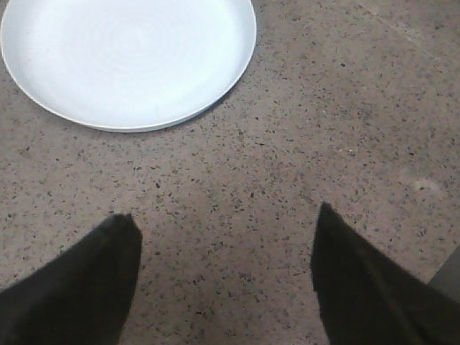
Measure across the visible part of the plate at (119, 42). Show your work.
Physical size ≈ 18.1 cm
Edges: (0, 43), (255, 43)
Apparent size = 255 - 0 = 255 px
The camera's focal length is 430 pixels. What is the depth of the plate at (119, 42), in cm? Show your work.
Distance from the camera = focal length × physical size / apparent size = 430 × 18.1 / 255 = 30.5 cm
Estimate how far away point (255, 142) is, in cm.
30.3
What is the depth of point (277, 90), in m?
0.325
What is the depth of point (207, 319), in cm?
24.7
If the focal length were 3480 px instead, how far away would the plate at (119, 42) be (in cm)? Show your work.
Distance from the camera = focal length × physical size / apparent size = 3480 × 18.1 / 255 = 247.0 cm
